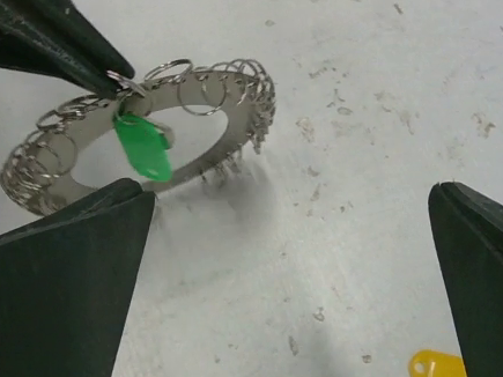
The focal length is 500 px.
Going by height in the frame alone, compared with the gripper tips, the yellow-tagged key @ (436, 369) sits lower.
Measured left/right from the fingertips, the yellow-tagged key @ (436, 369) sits 8.5 centimetres right.
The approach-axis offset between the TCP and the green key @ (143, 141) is 5.6 centimetres.
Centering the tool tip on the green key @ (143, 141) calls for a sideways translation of 6.5 centimetres left.
